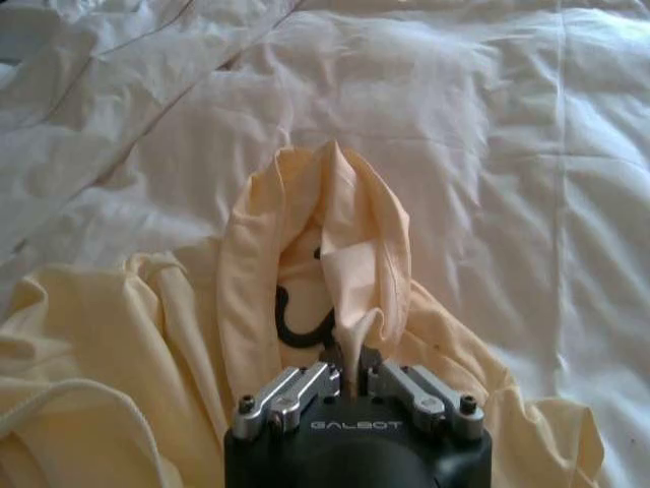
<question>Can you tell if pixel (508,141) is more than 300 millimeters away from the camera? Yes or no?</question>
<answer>yes</answer>
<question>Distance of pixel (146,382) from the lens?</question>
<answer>~277 millimeters</answer>
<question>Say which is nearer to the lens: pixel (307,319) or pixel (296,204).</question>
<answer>pixel (307,319)</answer>
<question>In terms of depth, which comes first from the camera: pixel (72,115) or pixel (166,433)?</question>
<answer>pixel (166,433)</answer>
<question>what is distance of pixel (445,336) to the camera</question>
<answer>~272 millimeters</answer>
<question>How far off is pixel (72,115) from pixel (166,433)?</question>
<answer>~507 millimeters</answer>
